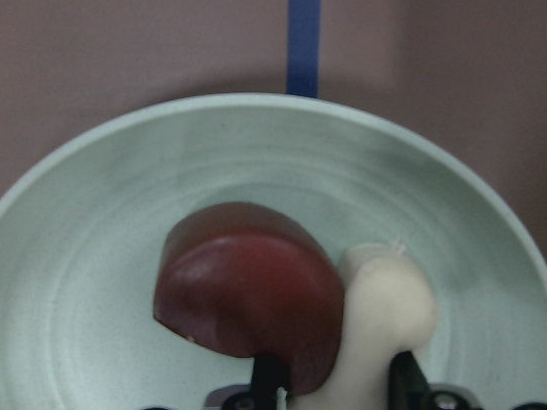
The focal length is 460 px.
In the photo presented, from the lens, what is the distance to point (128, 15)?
5.59 inches

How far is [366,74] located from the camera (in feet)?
0.473

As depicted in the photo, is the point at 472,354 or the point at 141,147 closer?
the point at 141,147

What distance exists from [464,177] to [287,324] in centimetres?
6.3

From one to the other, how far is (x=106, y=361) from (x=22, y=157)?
7.9 centimetres

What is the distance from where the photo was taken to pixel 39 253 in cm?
15.3

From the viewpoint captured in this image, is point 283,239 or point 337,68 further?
point 337,68

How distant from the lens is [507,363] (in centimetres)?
15.7

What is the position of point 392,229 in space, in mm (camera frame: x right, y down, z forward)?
(40, 8, 154)

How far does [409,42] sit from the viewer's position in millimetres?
141

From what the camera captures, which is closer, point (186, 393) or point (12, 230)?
point (12, 230)

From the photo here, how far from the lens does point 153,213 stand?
0.156m

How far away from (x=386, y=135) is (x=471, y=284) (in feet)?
0.210

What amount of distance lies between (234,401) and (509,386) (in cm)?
10.3

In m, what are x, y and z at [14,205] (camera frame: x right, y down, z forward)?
(-0.073, 0.000, 0.135)

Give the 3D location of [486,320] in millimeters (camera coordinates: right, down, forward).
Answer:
(73, 40, 156)

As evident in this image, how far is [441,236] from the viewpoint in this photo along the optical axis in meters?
0.150

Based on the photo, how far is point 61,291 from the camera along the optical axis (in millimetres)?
164

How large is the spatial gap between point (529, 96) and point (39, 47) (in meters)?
0.155

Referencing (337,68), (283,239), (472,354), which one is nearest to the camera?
(283,239)

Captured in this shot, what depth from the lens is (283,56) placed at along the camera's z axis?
0.144 m

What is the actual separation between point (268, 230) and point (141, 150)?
0.151 feet

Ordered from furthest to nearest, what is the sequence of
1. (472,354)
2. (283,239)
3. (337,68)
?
(472,354) > (337,68) > (283,239)
